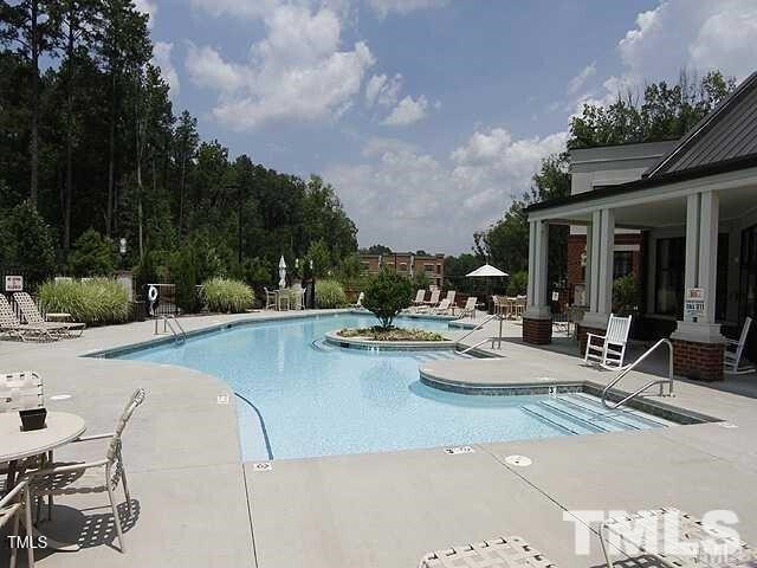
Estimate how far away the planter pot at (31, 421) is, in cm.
297.8
